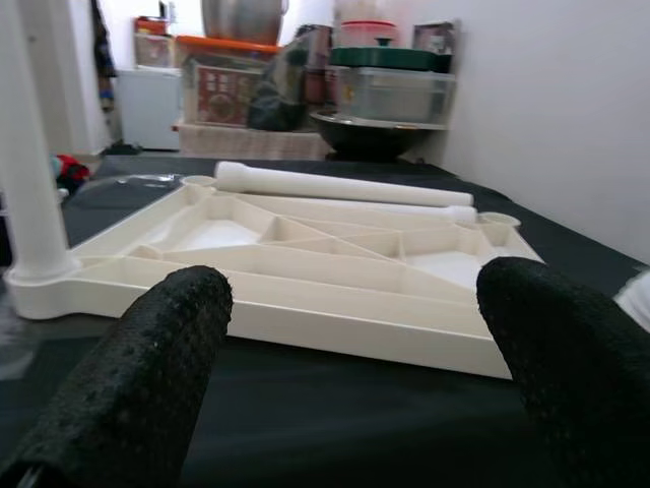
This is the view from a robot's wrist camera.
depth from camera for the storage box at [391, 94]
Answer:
Roughly 1.020 m from the viewpoint.
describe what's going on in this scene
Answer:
two black textured gripper fingers are in the foreground, facing a cream plastic panel with raised ribs and some white tubes on a black-covered surface. behind it, clear containers, a dark bowl and other household things are stacked up near a plain pale wall.
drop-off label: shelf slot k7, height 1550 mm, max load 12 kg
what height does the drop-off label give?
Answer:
the label gives a height of 1550 mm.
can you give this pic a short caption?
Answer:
a gripper reaches toward a cream plastic frame and white tubes on a dark surface.
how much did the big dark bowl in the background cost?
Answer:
i can't tell what the bowl cost from a photo.
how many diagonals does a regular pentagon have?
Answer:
a regular pentagon has five diagonals.
